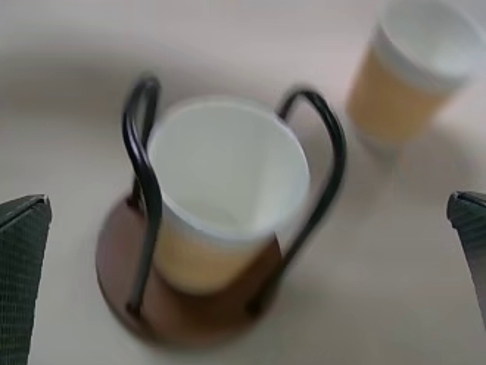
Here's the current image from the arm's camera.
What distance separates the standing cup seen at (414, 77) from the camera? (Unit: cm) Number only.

34.6

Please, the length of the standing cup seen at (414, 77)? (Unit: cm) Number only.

10.1

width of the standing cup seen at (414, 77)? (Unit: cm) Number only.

5.9

